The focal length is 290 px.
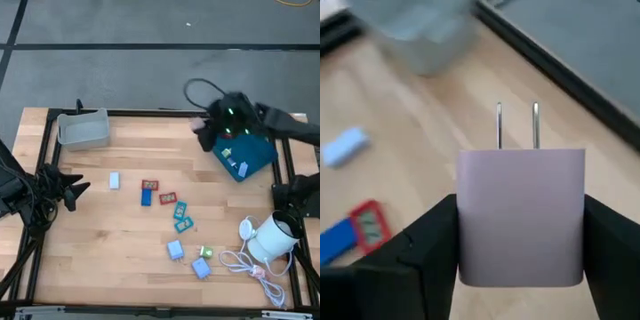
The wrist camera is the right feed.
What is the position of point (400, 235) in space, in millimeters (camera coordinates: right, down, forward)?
(-20, 19, 73)

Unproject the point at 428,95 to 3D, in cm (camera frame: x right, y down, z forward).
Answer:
(-7.9, -9.8, 44.3)

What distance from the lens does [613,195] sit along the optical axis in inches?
12.44

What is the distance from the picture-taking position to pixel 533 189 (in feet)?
0.29

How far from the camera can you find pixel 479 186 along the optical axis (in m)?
0.09

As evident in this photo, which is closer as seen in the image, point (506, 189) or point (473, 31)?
point (506, 189)

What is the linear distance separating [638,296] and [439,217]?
0.175ft

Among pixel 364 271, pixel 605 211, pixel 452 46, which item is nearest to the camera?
pixel 364 271

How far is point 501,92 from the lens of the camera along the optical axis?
41.6cm

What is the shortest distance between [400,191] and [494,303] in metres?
0.18

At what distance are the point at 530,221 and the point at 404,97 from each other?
1.327 feet

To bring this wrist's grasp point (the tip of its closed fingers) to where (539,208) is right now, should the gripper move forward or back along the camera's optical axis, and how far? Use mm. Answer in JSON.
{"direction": "back", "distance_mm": 21}

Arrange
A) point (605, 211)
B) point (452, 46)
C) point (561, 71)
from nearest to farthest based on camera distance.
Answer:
1. point (605, 211)
2. point (561, 71)
3. point (452, 46)

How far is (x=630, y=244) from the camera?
0.218ft

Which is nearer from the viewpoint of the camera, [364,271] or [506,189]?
[364,271]

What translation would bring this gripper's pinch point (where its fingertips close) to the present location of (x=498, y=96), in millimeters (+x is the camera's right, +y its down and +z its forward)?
(11, -109, 306)

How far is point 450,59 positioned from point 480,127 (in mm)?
141

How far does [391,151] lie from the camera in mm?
409

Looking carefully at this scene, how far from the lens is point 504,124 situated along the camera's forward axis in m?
0.39

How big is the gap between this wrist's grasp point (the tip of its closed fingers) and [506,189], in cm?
2.4

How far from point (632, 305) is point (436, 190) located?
1.028ft

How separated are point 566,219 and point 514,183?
0.02 metres

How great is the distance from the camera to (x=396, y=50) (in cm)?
44.5

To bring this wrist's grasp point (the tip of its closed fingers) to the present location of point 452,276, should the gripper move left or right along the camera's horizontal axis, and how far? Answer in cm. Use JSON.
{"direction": "left", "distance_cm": 2.4}

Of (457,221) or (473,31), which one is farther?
(473,31)

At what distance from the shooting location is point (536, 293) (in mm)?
288

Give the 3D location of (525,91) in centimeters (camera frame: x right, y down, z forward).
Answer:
(6.5, -9.8, 40.8)
